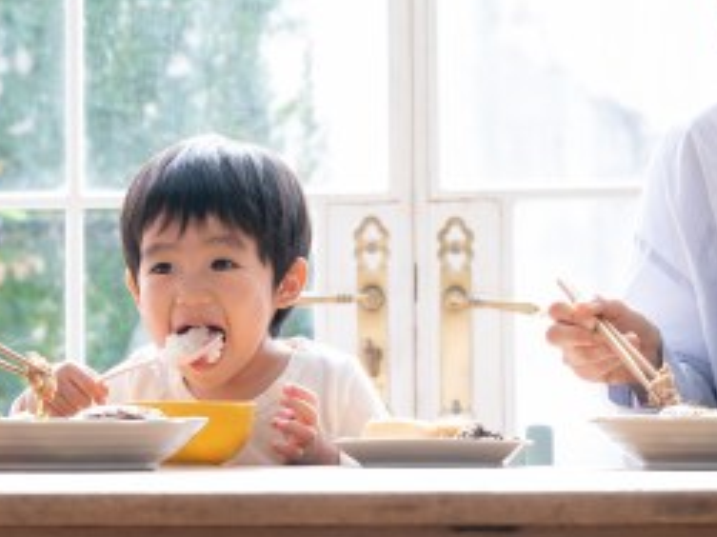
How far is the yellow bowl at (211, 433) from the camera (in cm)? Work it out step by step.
Opposite edges: (137, 405), (255, 408)
Real size: about 9.7 cm
Size in pixels = sqrt((255 - 137)^2 + (408 - 405)^2) = 118 px
Focal length: about 2720 px
Distance from the camera = focal length * real size / size in pixels = 2720 * 9.7 / 118 = 223.6 cm
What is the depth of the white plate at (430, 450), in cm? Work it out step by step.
Opposite edges: (341, 451), (519, 451)
Real size: about 14.4 cm
Size in pixels = 519 - 341 = 178 px
Distance from the camera = focal length * real size / size in pixels = 2720 * 14.4 / 178 = 220.0 cm
